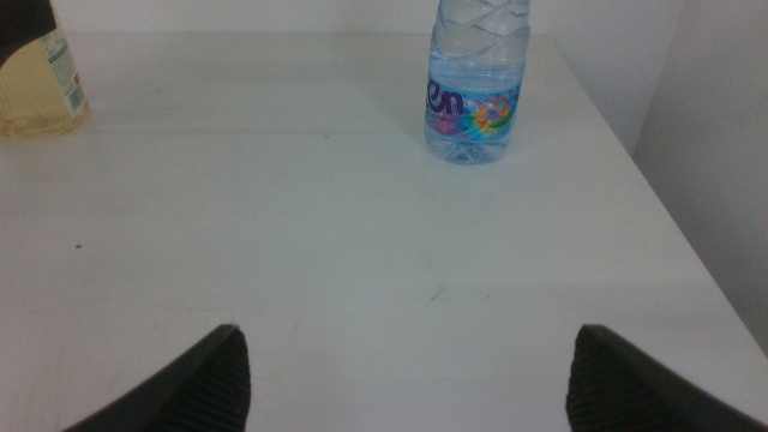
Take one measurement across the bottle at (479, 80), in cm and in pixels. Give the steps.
Real size ≈ 6.0 cm
Edges: (429, 76), (520, 84)
Apparent size = √((520 - 429)² + (84 - 76)²) = 91 px
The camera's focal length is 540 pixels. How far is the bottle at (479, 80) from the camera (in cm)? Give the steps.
Distance from the camera = focal length × real size / apparent size = 540 × 6.0 / 91 = 35.6 cm
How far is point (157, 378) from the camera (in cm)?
9.0
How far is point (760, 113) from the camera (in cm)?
46.1
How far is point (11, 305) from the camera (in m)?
0.290
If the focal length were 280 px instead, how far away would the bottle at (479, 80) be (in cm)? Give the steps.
Distance from the camera = focal length × real size / apparent size = 280 × 6.0 / 91 = 18.5 cm
